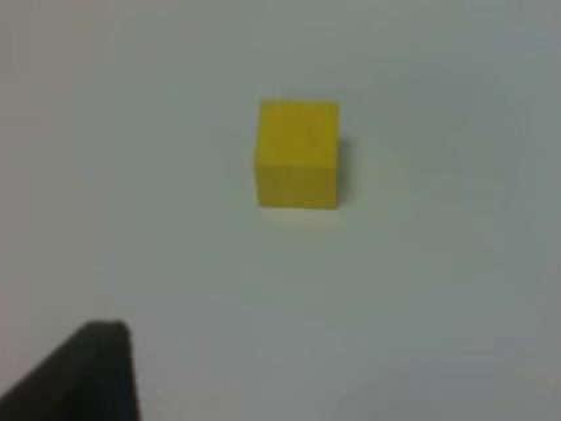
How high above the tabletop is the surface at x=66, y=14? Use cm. It's 0.0 centimetres up.
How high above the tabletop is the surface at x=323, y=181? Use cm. It's 2.3 centimetres up.
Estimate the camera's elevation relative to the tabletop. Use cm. The camera is at 34.1 centimetres.
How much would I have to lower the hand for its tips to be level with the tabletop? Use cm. The drop is 22.8 centimetres.
